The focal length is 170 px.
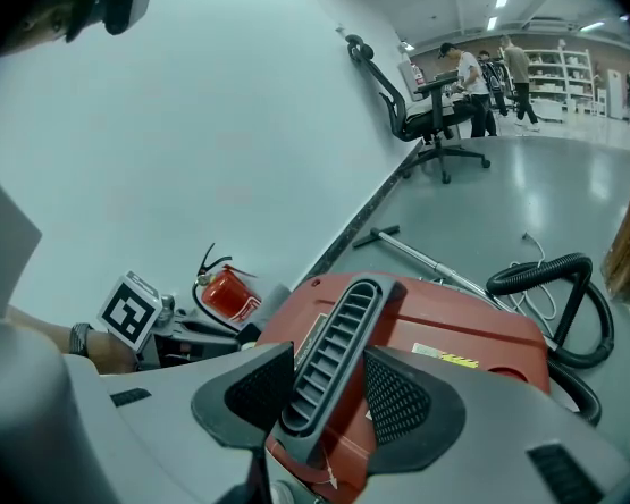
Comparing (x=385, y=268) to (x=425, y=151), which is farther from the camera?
(x=425, y=151)

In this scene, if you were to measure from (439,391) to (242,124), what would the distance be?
0.790 metres

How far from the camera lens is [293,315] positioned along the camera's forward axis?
0.176 meters

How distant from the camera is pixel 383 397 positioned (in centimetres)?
7.3

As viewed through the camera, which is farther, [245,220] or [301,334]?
[245,220]

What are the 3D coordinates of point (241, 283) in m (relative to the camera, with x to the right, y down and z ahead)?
(-0.234, 0.097, 0.516)

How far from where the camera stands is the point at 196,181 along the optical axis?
48.1 cm

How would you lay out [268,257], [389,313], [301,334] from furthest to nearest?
[268,257]
[301,334]
[389,313]

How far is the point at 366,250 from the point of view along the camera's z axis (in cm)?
85.0

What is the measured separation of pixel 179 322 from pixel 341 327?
0.803 feet

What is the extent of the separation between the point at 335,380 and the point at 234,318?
48.4cm

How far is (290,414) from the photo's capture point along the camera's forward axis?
85 mm

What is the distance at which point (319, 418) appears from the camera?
76 millimetres

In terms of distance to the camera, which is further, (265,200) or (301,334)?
(265,200)

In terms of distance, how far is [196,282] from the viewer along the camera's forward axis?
0.451m

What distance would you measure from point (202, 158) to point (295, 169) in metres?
0.369

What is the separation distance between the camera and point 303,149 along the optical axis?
0.715 m

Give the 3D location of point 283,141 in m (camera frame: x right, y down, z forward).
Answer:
(-0.137, -0.464, 0.650)

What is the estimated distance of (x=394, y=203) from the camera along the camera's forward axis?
1.062 metres

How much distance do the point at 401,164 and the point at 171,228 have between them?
165.2cm

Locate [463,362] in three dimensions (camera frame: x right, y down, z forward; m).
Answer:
(0.095, 0.071, 0.075)

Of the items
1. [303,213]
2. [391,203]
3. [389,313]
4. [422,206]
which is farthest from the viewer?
[391,203]

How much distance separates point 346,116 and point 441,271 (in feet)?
3.208
